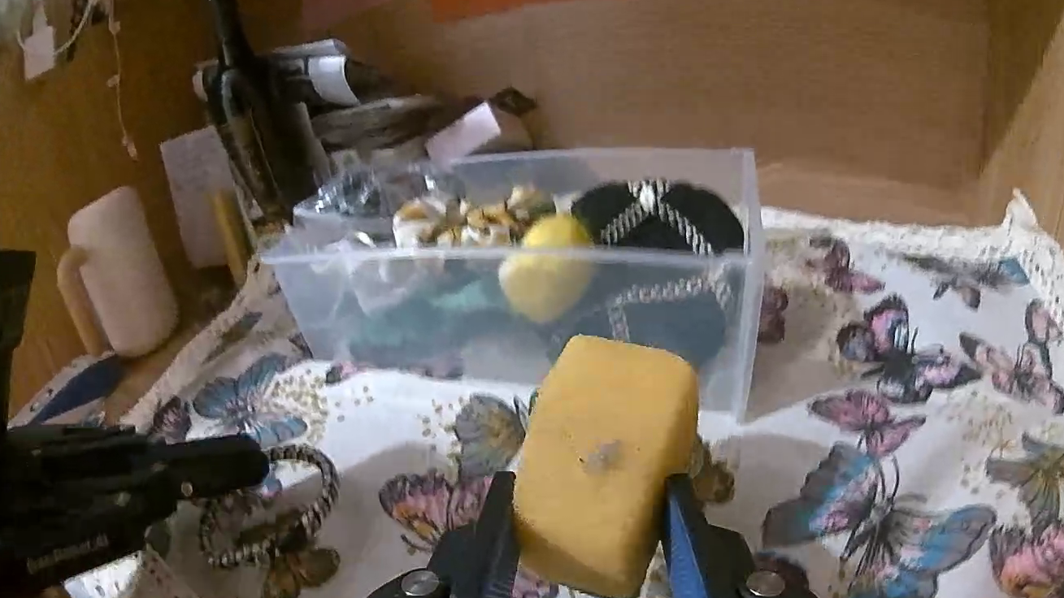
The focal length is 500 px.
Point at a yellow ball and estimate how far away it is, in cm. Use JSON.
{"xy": [547, 275], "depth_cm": 19.3}
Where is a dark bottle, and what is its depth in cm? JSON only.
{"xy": [234, 72], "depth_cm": 28.5}
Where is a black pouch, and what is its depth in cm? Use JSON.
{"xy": [665, 219], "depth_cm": 21.7}
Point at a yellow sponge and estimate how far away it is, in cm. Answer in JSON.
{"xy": [609, 455], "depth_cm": 11.6}
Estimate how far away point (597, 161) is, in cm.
31.4
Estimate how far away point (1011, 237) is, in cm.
27.0
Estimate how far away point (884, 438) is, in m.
0.185
